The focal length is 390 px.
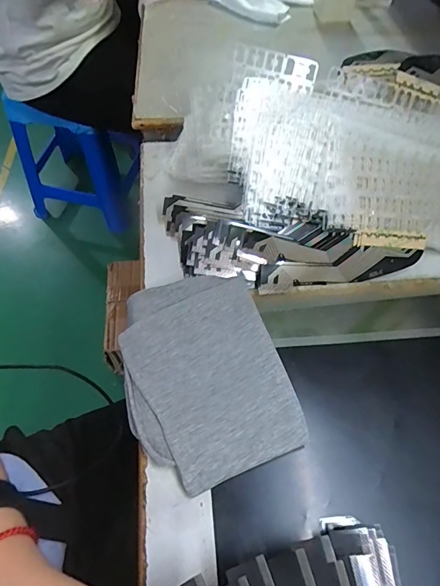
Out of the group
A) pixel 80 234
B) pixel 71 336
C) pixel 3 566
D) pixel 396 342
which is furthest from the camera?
pixel 80 234

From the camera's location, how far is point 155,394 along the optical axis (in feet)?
0.933

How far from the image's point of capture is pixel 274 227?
0.355 metres

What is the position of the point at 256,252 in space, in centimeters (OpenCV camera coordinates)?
(3.1, -3.4, 32.8)

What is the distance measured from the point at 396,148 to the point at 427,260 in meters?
0.109

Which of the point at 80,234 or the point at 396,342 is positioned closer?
the point at 396,342

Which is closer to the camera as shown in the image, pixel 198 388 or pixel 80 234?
pixel 198 388

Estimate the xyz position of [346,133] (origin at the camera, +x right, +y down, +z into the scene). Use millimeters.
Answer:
(107, -136, 332)

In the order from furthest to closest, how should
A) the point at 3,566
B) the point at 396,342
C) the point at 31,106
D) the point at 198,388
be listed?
the point at 31,106, the point at 396,342, the point at 198,388, the point at 3,566

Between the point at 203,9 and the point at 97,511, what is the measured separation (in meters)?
0.749

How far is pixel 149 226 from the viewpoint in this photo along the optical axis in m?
0.376

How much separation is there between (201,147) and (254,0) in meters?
0.474

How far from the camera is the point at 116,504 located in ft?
1.346

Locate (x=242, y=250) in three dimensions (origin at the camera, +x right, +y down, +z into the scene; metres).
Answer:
(0.019, -0.036, 0.327)

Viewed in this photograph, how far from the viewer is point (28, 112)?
1008mm

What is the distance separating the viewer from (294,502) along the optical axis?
0.836ft

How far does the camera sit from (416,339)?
326 mm

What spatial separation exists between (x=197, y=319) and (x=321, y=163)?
17.0 cm

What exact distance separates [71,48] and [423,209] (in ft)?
2.918

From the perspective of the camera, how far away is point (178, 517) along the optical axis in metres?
0.248

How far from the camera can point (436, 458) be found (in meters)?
0.273

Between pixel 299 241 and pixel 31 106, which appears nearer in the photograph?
pixel 299 241

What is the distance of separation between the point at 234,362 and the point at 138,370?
0.074 meters
